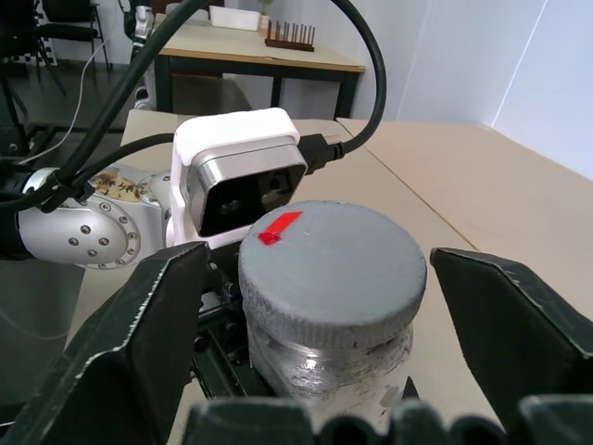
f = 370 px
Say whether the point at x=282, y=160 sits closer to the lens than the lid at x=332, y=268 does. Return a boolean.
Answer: false
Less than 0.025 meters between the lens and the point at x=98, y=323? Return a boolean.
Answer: false
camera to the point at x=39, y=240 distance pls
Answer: I'd estimate 22.7 centimeters.
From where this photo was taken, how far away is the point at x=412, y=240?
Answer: Around 10.3 centimeters.
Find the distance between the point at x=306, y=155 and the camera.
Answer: About 16.4 centimeters.
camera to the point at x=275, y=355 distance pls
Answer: It's about 9.6 centimeters away.
